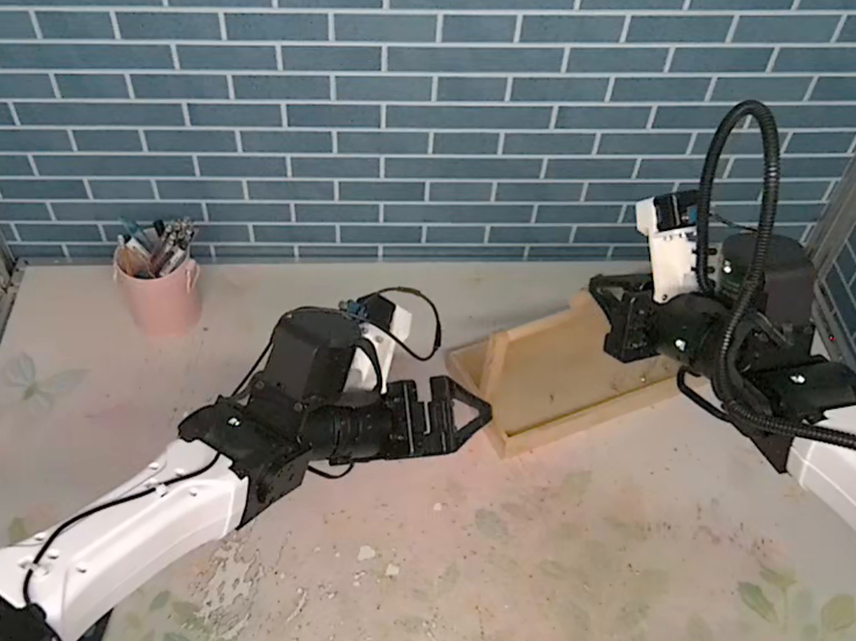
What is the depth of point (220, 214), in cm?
120.8
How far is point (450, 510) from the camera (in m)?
0.99
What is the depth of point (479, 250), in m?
1.26
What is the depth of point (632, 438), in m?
1.06
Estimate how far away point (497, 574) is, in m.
0.94
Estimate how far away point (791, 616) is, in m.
0.91
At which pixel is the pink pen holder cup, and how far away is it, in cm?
(166, 305), 111.3 cm
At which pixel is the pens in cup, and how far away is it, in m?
(142, 253), 1.102 m
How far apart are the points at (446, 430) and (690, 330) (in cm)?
21.7
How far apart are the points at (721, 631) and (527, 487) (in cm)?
25.2
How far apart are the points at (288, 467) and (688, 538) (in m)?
0.55
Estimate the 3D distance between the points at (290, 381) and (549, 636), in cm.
45.1
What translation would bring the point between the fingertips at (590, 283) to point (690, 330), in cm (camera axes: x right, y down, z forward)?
5.1, 4.7, -12.5
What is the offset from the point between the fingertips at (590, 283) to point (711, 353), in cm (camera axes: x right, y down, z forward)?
6.1, 6.5, -14.4
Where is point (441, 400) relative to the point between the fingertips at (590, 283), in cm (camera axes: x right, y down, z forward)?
-15.3, 10.5, -11.8
